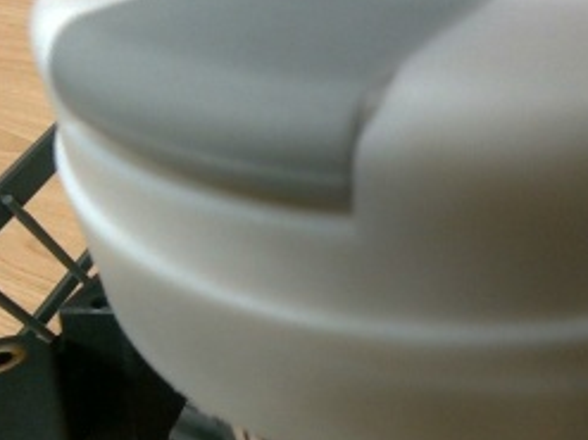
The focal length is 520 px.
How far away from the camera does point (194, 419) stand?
0.183 metres

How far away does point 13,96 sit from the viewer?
348mm

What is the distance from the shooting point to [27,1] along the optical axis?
42.4cm

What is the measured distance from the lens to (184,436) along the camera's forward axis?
181 mm

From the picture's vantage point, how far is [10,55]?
1.246 feet

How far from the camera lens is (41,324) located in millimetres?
160

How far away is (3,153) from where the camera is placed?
0.315m
